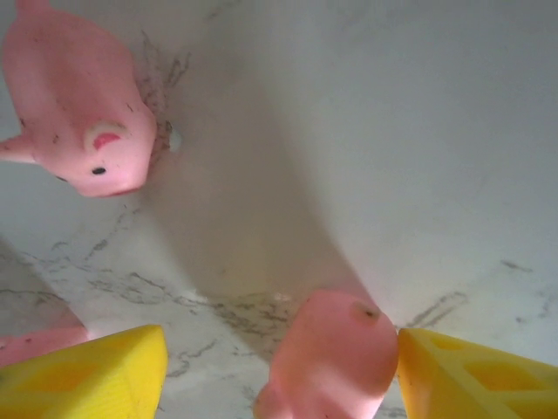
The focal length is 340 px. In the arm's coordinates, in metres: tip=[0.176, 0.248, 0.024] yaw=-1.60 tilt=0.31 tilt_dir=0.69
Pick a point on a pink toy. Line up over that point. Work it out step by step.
Pink toy: at (334, 366)
Going straight down, the gripper lands at: (281, 344)
Offset right in the image ≈ 0.015 m
Offset up in the image ≈ 0.001 m
Image right, in the arm's axes = (cos(yaw), sin(yaw)) = (cos(-1.60), sin(-1.60)) = (-0.029, -1.000)
Image up, in the arm's axes = (-sin(yaw), cos(yaw)) = (1.000, -0.029)
Move = offset right × image right + offset up × image up = 0.015 × (-0.029, -1.000) + 0.001 × (1.000, -0.029) = (0.001, -0.015) m
Target = tip + move = (0.176, 0.248) + (0.001, -0.015) = (0.177, 0.233) m
Distance to move = √(0.001² + (-0.015)²) = 0.015 m
Lined up to begin with (within 0.02 m)? 0.015 < 0.02, so yes
